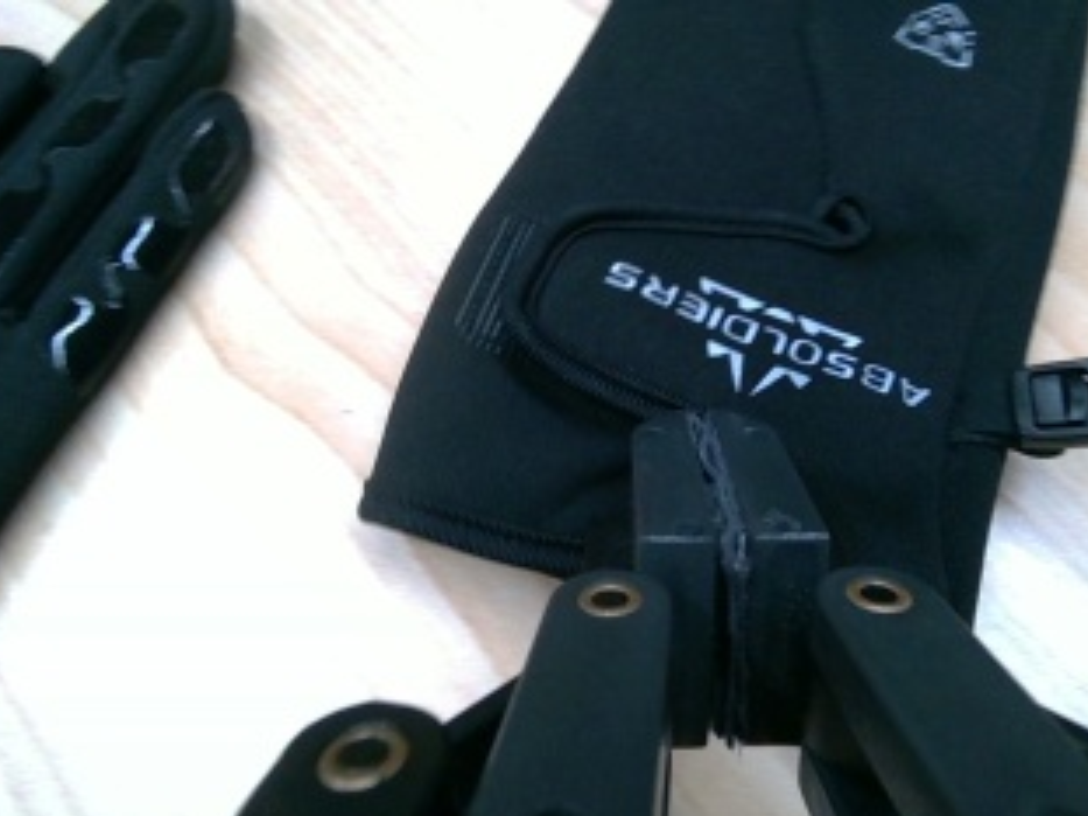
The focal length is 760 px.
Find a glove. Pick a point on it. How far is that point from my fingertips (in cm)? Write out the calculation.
Where the fingertips would meet: at (692, 464), depth ~ 11.2 cm
Glove: at (753, 246), depth ~ 12.4 cm
Ahead = object depth - fingertip depth = 12.4 - 11.2 = 1.2 cm
Right of the fingertips ~ 1.1 cm
Down from the fingertips ~ -3.5 cm
Straight-line distance = sqrt(ahead**2 + right**2 + down**2) = sqrt(1.2**2 + 1.1**2 + (-3.5)**2) = 3.9 cm
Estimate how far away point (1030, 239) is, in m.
0.134
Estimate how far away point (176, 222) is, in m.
0.137
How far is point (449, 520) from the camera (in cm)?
10.4
